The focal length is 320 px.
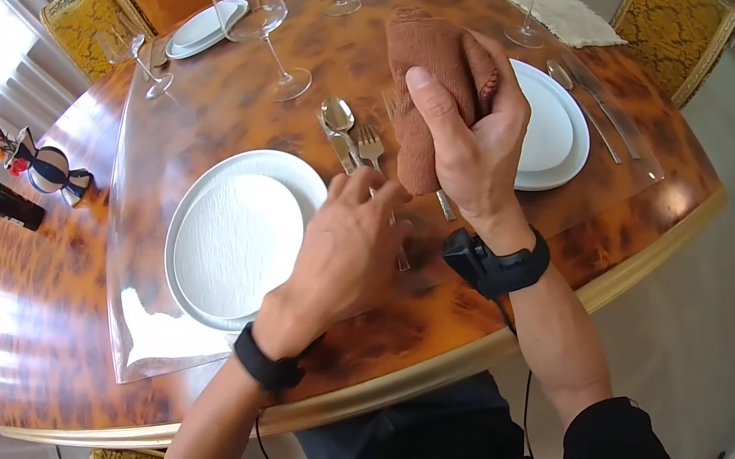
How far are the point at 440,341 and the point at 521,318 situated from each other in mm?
88

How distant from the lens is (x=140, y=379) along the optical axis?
0.320 metres

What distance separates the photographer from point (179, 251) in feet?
1.139

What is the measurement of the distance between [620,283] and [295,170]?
0.437 metres

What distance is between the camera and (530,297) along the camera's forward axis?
250 mm

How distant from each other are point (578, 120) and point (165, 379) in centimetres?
64.9

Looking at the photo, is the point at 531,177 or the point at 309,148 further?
the point at 309,148

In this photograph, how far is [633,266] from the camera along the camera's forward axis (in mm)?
308

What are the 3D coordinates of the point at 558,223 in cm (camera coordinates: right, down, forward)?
(22.8, -1.2, 32.8)

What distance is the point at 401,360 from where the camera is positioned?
304 mm

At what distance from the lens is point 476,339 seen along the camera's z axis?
0.996 feet

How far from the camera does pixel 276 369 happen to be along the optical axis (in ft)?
0.711

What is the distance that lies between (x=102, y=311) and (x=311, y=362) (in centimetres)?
37.7

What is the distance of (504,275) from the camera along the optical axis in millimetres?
235

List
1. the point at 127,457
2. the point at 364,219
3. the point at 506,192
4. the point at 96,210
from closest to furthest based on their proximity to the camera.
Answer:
the point at 506,192, the point at 364,219, the point at 96,210, the point at 127,457

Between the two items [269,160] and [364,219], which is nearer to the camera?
[364,219]

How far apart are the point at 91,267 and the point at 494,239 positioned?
0.609 meters

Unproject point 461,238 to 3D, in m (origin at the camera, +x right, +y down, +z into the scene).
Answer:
(0.083, 0.007, 0.270)

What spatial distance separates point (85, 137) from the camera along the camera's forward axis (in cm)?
176.7

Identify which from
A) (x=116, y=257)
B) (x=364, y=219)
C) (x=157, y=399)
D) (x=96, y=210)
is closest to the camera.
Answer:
(x=364, y=219)

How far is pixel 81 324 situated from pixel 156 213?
259mm

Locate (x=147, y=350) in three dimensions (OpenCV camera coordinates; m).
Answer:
(-0.298, 0.161, 0.332)

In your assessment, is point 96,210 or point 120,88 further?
point 120,88
